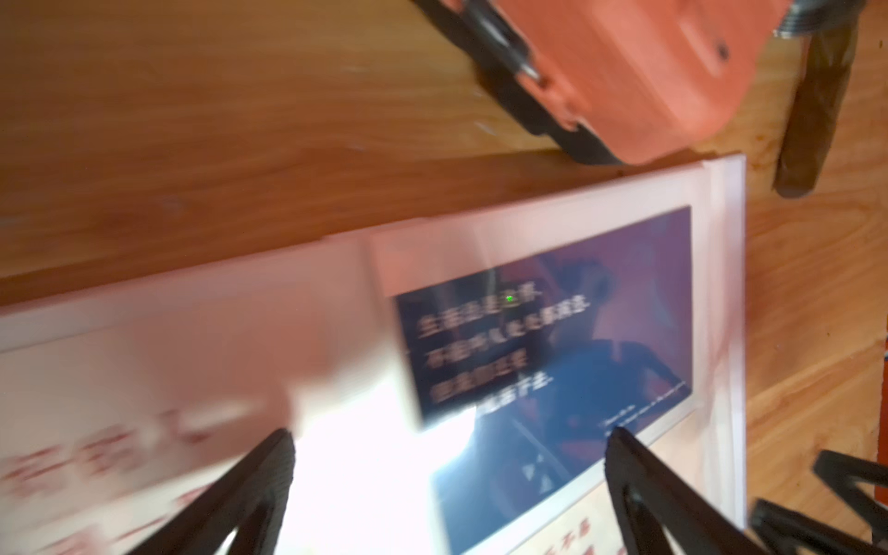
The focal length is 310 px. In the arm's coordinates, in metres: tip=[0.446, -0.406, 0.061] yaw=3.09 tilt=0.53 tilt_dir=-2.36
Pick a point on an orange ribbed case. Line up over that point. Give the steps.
Orange ribbed case: pixel (649, 72)
Where the gripper would land: (424, 403)
Error right in the image ≈ 0.050 m
Error up in the image ≈ 0.100 m
Image right, in the arm's axes = (cos(yaw), sin(yaw)) = (cos(3.09), sin(3.09)) = (-0.999, 0.052)
Image up, in the arm's axes = (-sin(yaw), cos(yaw)) = (-0.052, -0.999)
Move = error right × image right + error up × image up = 0.050 × (-0.999, 0.052) + 0.100 × (-0.052, -0.999) = (-0.055, -0.097) m
New position = tip + move = (0.446, -0.406) + (-0.055, -0.097) = (0.391, -0.503) m
Length of the move = √((-0.055)² + (-0.097)²) = 0.112 m
Lined up before the move (within 0.02 m)? 0.112 ≥ 0.02, so no
